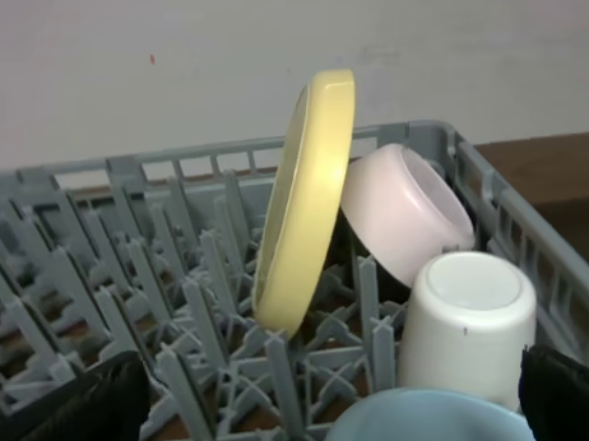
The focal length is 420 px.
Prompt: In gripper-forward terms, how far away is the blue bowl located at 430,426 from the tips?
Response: 3.2 cm

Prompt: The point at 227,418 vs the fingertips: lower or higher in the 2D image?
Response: lower

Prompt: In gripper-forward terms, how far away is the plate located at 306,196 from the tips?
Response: 11.3 cm

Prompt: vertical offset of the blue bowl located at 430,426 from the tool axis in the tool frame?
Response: 6.0 cm down

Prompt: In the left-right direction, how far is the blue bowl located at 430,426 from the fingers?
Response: 3.8 cm to the right

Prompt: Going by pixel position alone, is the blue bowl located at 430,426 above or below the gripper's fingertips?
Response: below

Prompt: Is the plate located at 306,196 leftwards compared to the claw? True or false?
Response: true

